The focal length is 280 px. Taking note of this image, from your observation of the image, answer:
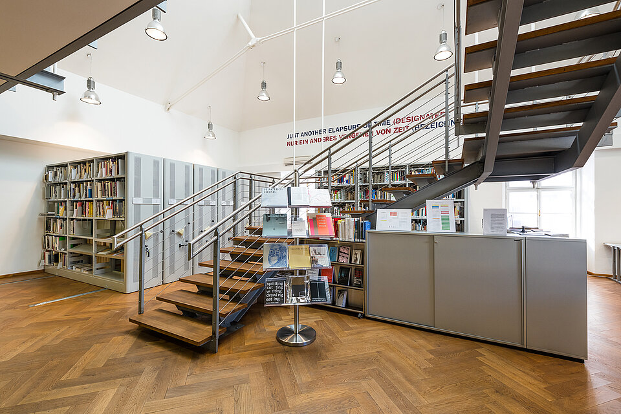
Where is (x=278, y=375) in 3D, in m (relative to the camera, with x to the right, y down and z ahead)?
(-0.26, 1.37, 2.31)

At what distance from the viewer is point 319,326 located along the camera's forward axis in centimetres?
328

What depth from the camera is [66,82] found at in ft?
17.9

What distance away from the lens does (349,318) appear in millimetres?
3527

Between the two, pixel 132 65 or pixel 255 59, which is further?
pixel 255 59

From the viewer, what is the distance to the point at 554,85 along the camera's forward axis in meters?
2.13

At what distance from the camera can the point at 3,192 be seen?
5.41 metres

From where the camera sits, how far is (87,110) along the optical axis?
19.0 feet

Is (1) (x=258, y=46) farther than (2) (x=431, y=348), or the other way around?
(1) (x=258, y=46)

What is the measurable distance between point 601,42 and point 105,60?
7.34 m

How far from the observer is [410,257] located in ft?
10.6

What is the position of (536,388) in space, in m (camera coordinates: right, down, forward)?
(1.70, 1.36, 2.14)

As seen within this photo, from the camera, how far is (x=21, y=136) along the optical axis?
16.5 ft

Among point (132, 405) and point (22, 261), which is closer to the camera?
point (132, 405)

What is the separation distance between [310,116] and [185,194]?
4.27 metres

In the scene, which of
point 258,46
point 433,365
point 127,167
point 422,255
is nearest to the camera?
point 433,365

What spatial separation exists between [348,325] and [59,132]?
20.8ft

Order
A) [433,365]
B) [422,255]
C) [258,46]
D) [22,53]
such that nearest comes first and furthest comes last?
[22,53] → [433,365] → [422,255] → [258,46]

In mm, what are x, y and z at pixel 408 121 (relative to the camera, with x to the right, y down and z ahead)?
(2378, -2064, 6914)

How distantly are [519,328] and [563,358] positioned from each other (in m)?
0.39

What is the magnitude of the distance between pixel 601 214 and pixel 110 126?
10.7m

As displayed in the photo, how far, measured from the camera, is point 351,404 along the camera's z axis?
196cm

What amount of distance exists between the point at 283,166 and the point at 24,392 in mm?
7073
